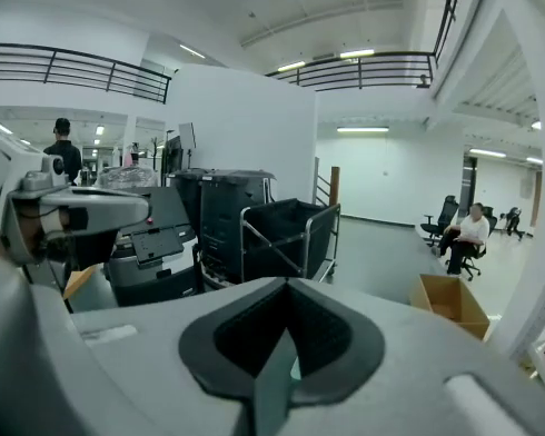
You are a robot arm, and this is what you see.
Input: I'd like the distance from the camera to the surface at (x=209, y=146).
1: 5 feet
2: 8 feet
3: 3 feet
Output: 2: 8 feet
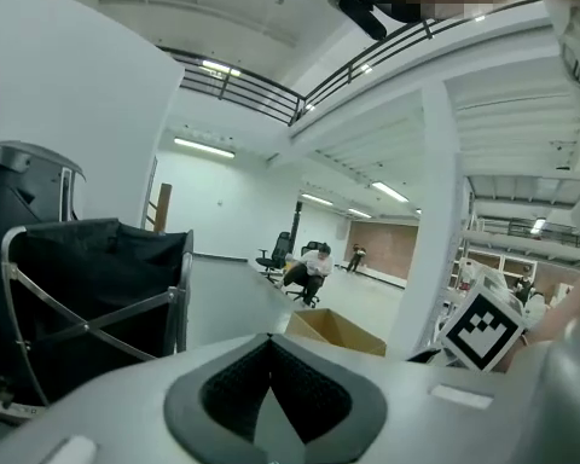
Input: I'd like the distance from the camera to the surface at (x=244, y=283).
1: 9 feet
2: 2 feet
3: 3 feet
4: 5 feet
Output: 1: 9 feet
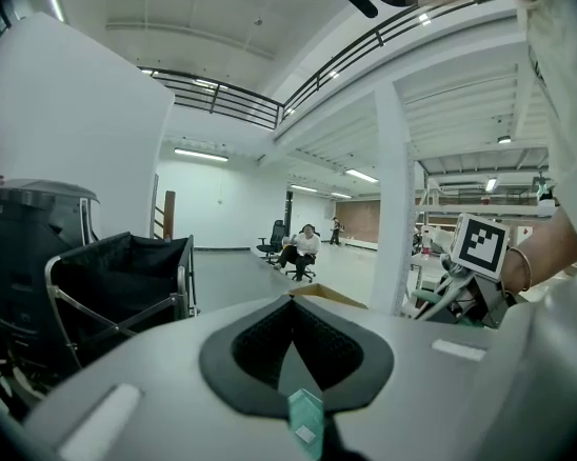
Input: I'd like the distance from the camera to the surface at (x=301, y=289).
1: 2 feet
2: 3 feet
3: 5 feet
4: 8 feet
Output: 3: 5 feet
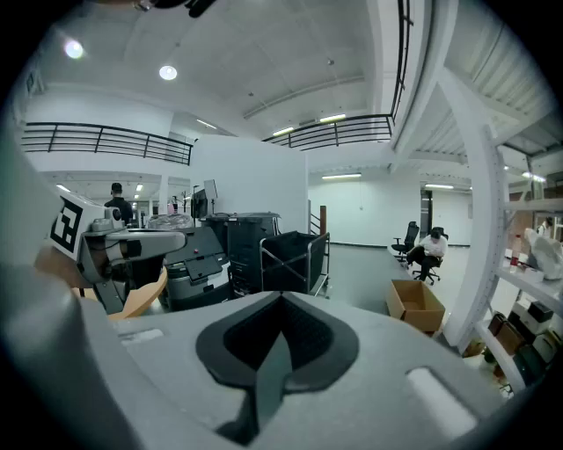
Input: I'd like the distance from the camera to the surface at (x=265, y=106).
1: 14 feet
2: 29 feet
3: 4 feet
4: 7 feet
Output: 1: 14 feet
